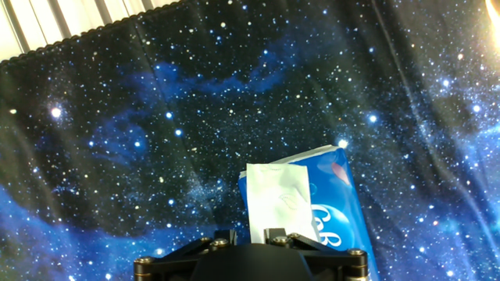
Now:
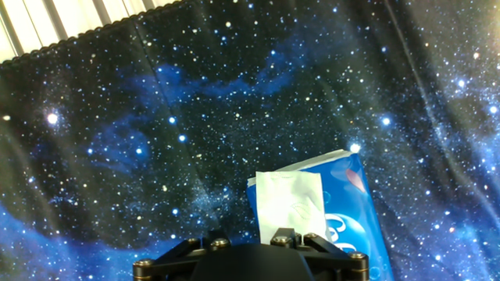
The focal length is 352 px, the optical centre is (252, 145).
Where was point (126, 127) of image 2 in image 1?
[125, 121]
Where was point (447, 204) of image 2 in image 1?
[431, 198]
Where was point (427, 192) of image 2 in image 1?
[412, 186]
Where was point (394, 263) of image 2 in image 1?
[379, 254]
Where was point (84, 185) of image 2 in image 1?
[85, 176]
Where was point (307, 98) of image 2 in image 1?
[297, 96]
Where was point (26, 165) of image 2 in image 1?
[30, 156]
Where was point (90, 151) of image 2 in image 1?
[91, 143]
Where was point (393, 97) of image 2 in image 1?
[379, 96]
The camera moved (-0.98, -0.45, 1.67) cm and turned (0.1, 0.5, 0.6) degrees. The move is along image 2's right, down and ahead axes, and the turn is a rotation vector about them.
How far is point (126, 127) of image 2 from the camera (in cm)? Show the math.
Same point in image 1: (125, 121)
Lens distortion: small
Without the rotation = (125, 121) rotated by (-0.1, -0.5, -0.6) degrees = (121, 123)
Parallax in x = 121 - 126 = -5 px, too small to triangulate
Depth by eye ≈ 31.1 cm
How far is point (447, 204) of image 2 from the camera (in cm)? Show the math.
Same point in image 1: (431, 198)
Lens distortion: small
Without the rotation = (431, 198) rotated by (-0.1, -0.5, -0.6) degrees = (428, 197)
Parallax in x = 428 - 447 = -19 px
Pixels from centre = 428 - 252 = 176 px
Depth = (focal length × move right - pixels from centre × move ahead) / parallax = (352 × (-0.98) - 176 × 1.67) / (-19) = (-344.96 - 293.92) / (-19) = -638.88 / (-19) = 33.6 cm
